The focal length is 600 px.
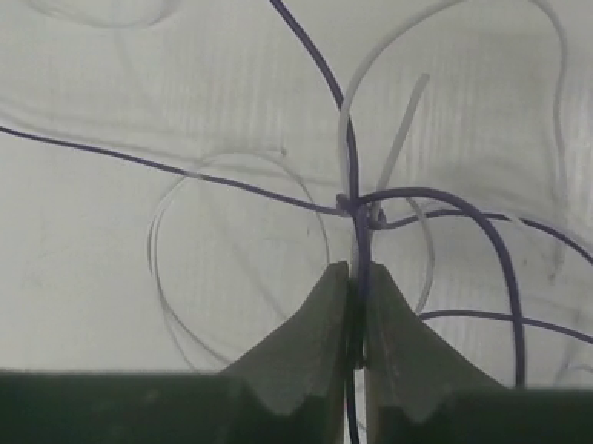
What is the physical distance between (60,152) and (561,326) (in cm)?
22.6

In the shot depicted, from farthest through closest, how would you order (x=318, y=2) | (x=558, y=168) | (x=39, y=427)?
(x=318, y=2) > (x=558, y=168) > (x=39, y=427)

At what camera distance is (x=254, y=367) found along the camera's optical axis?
83 millimetres

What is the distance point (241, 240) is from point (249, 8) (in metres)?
0.095

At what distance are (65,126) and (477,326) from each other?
0.652 feet

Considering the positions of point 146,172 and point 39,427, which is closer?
point 39,427

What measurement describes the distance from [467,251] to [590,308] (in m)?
0.050

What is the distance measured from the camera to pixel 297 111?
0.243 metres

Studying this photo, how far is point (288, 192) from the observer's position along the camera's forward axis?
9.78 inches

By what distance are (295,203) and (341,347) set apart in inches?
6.28

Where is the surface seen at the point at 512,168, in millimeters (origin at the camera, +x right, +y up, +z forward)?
(81, 21, 217)

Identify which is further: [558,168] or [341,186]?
[341,186]

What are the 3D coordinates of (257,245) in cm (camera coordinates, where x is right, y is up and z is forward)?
(-1.5, -0.9, 25.6)

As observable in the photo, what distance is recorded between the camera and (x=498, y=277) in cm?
22.4

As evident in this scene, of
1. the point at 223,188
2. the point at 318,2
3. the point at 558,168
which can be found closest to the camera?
the point at 558,168

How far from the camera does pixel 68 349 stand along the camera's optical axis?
0.964ft

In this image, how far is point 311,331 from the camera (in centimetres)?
9.8

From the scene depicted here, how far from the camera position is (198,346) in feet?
0.892

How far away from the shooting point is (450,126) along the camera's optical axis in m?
0.223

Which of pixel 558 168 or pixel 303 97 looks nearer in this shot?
pixel 558 168

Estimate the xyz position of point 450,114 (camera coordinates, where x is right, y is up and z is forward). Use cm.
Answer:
(5.9, 4.1, 22.3)

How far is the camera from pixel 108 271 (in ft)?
0.923

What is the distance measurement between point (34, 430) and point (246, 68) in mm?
227
